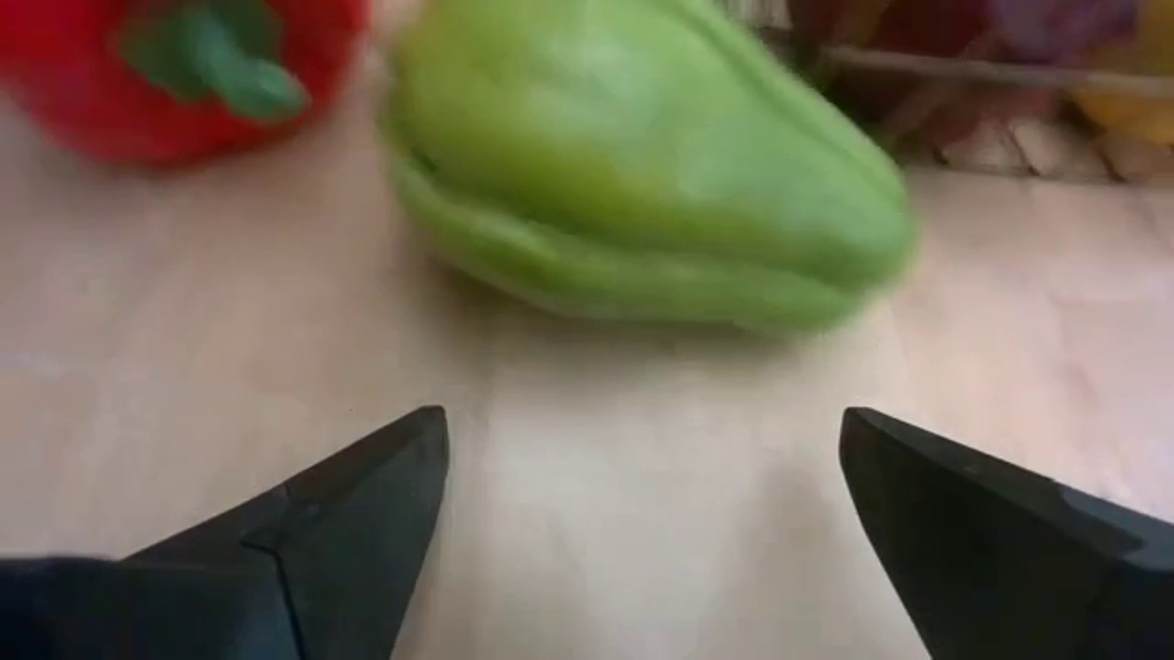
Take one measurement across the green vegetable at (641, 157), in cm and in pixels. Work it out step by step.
Real size ≈ 9.7 cm
Edge pixels: (388, 138), (900, 178)
Apparent size = √((900 - 388)² + (178 - 138)²) = 514 px
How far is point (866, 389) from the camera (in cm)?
13.4
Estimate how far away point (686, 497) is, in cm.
11.7
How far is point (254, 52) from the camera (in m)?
0.109
